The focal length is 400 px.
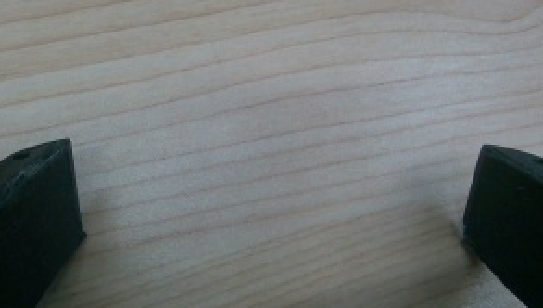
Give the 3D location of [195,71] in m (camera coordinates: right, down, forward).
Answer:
(-0.022, -0.024, 0.114)

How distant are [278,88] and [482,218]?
59 millimetres

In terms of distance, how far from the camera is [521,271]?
7.7 centimetres

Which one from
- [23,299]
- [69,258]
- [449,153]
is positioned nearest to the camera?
[23,299]

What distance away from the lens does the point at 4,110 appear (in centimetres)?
10.3

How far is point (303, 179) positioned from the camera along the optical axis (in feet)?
0.340

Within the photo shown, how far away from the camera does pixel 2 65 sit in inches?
4.26

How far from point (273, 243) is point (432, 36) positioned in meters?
0.081

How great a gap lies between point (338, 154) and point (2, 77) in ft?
0.315

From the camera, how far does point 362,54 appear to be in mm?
121

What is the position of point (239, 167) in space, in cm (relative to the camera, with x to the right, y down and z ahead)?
(-0.8, 0.4, 10.3)

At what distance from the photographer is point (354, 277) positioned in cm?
9.5

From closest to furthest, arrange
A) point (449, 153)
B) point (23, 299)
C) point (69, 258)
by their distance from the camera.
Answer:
point (23, 299)
point (69, 258)
point (449, 153)

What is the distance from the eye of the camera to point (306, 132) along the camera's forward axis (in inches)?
4.28

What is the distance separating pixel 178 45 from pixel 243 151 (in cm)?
3.9

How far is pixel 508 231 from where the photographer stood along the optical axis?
8.0 cm

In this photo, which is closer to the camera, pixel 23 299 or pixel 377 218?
pixel 23 299

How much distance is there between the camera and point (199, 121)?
0.107 metres

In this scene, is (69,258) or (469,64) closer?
(69,258)

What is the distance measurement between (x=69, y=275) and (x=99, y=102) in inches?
1.80

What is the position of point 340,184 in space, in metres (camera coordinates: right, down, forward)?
(0.017, 0.008, 0.104)

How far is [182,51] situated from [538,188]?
0.298ft
